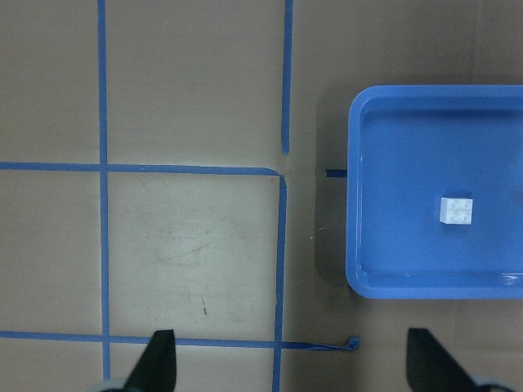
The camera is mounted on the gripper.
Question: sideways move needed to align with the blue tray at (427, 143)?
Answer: Approximately 20.0 cm right.

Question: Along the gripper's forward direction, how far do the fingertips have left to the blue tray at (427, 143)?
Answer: The blue tray at (427, 143): 34.0 cm.

